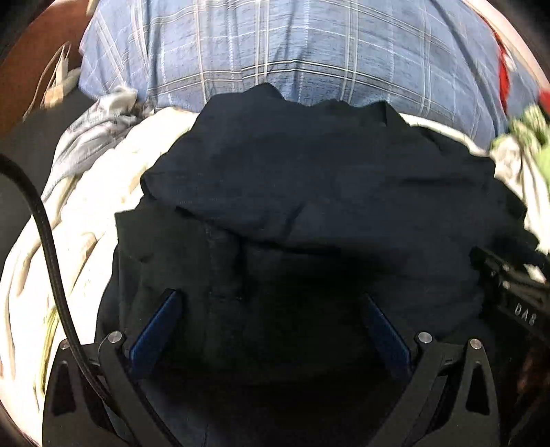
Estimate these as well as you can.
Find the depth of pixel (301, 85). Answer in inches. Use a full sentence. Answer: From where the picture was taken, pixel (301, 85) is about 11.0 in away.
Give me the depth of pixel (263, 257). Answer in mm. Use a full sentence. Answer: The z-distance from the camera to pixel (263, 257) is 109 mm.
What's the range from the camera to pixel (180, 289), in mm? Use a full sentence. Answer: The depth of pixel (180, 289) is 97 mm.
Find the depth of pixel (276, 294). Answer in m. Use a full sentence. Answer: From the viewpoint of this photo, pixel (276, 294) is 0.098 m away.
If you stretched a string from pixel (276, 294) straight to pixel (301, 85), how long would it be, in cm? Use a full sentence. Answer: The distance of pixel (276, 294) from pixel (301, 85) is about 32.3 cm.
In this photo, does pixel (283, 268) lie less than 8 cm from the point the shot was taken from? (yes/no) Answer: No.
